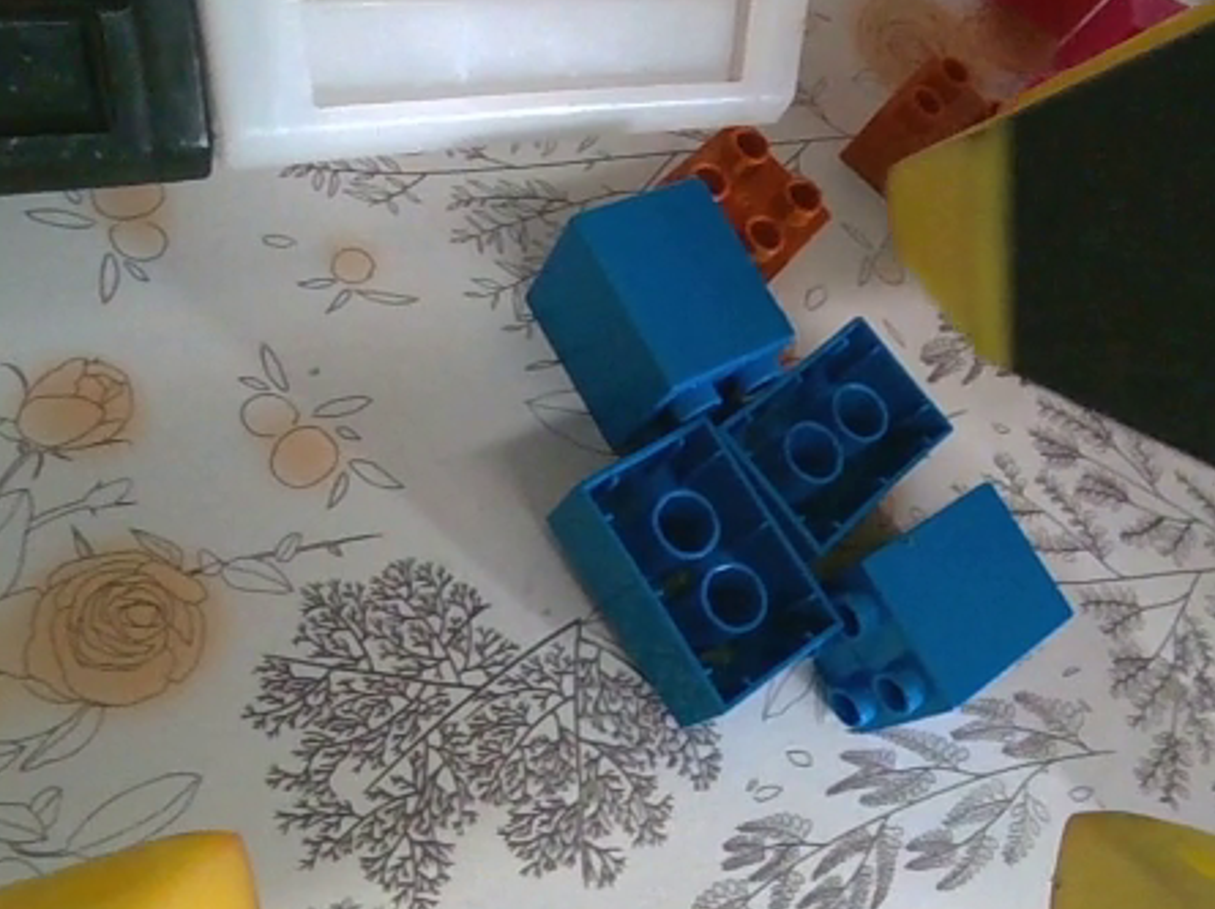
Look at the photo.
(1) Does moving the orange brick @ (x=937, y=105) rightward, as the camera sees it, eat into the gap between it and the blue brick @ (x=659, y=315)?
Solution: No
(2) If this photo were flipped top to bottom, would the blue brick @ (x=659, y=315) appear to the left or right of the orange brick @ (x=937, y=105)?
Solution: Left
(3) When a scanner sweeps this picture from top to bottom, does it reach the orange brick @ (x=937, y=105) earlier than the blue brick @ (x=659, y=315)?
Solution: Yes
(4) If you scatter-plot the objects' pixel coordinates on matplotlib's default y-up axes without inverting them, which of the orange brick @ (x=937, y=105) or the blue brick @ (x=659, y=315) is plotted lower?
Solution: The orange brick
